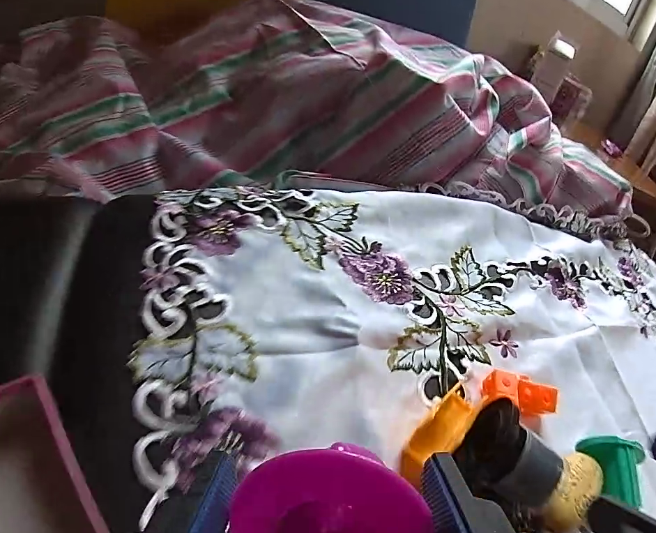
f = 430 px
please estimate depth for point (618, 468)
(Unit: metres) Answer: 0.231 m
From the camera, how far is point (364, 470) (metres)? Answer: 0.092 m
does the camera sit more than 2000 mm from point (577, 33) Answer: No
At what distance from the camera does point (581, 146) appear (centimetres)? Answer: 60.0 cm
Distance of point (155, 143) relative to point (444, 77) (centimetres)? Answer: 37.1 cm
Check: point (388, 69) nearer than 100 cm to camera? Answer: Yes
